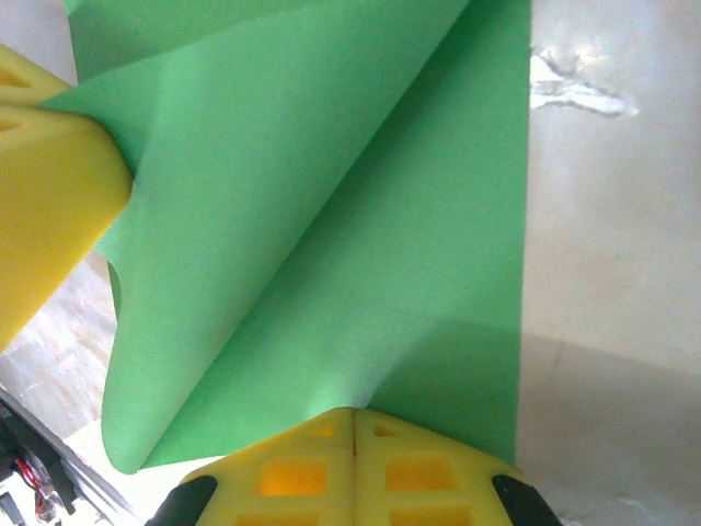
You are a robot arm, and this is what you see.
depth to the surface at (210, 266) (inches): 2.9
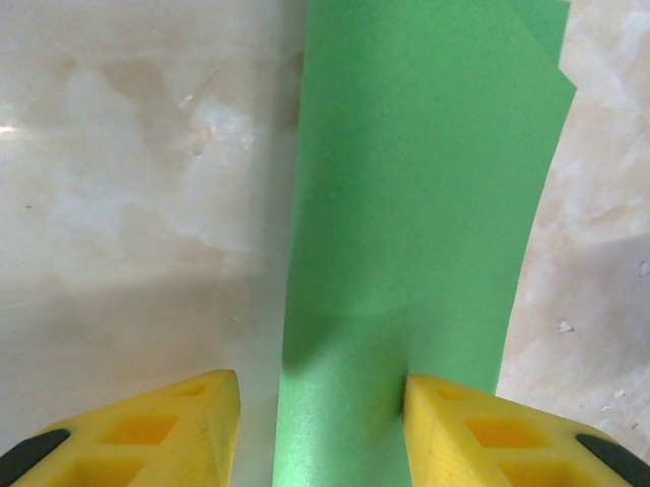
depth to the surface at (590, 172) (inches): 5.4
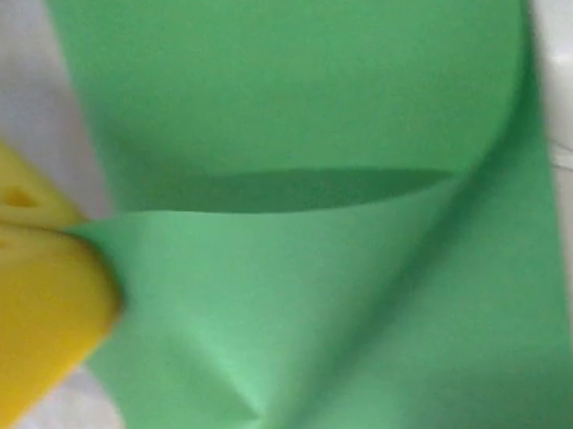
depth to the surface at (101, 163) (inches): 5.4
